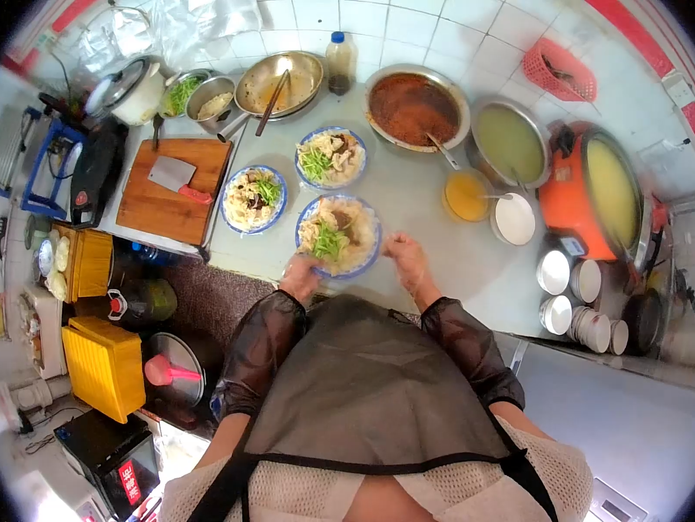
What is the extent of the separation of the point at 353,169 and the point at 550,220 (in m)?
0.568

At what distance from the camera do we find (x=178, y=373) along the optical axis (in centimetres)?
100.3

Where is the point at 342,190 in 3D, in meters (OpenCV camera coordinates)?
(-0.012, -0.172, 0.635)

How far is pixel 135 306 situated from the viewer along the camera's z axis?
1.069 m

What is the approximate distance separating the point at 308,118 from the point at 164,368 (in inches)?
48.74

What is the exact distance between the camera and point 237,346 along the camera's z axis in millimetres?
420

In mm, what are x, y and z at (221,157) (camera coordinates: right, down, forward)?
(-338, -277, 619)

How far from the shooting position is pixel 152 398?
3.174ft

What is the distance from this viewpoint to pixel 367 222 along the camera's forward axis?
0.528m

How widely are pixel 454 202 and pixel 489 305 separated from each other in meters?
0.311

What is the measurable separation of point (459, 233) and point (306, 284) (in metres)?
0.456

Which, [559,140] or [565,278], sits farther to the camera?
[565,278]

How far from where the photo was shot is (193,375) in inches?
40.18

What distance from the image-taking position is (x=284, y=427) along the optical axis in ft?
0.679

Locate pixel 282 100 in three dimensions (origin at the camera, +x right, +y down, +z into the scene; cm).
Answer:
(-18.9, -46.4, 65.6)

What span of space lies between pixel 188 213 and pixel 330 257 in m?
0.413

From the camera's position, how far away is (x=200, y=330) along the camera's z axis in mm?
1353

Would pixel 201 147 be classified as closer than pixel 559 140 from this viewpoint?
No

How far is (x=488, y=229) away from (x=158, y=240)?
3.067ft

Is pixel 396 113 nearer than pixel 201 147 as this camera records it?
Yes

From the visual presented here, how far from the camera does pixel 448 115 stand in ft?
1.825
